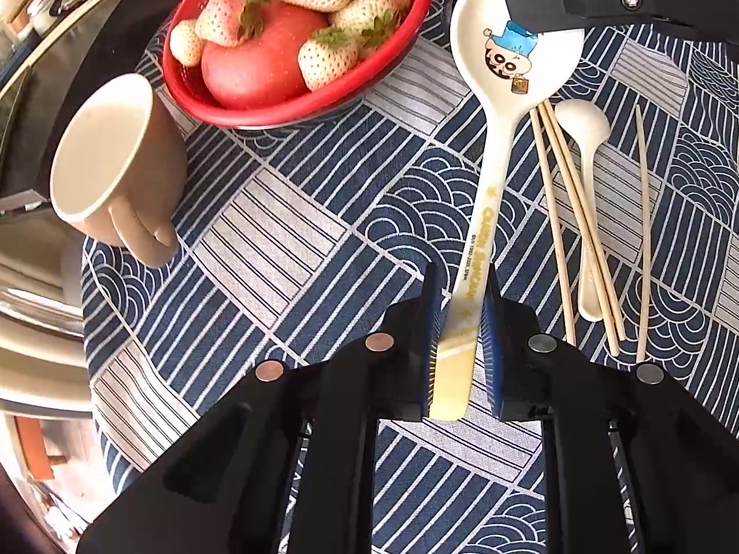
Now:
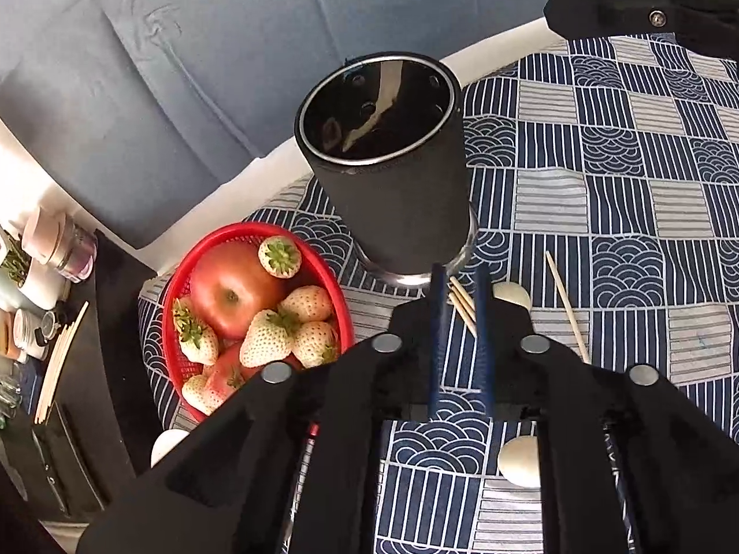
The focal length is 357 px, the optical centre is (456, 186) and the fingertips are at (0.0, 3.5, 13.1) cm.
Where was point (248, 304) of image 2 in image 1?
out of view
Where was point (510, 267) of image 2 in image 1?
[598, 98]
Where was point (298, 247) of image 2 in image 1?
out of view
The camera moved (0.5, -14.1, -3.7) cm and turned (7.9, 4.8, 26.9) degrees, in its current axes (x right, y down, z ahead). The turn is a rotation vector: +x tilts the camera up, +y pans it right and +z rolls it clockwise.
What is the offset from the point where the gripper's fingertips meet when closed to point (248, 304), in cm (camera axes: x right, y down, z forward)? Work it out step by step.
In image 1: out of view, so can't triangulate
Estimated depth ≈ 20.6 cm
Right of the camera ≈ -14.4 cm
Down from the camera ≈ 8.1 cm
Offset = (right, down, depth) - fingertips = (-14.4, 8.1, 20.6) - (0.0, 3.5, 13.1) = (-14.4, 4.6, 7.5) cm
Would the fingertips close on that exact spot? no
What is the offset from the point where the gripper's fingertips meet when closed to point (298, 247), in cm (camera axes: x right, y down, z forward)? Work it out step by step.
In image 1: out of view, so can't triangulate
Estimated depth ≈ 23.8 cm
Right of the camera ≈ -11.5 cm
Down from the camera ≈ 4.4 cm
Offset = (right, down, depth) - fingertips = (-11.5, 4.4, 23.8) - (0.0, 3.5, 13.1) = (-11.5, 0.9, 10.7) cm
Would the fingertips close on that exact spot? no
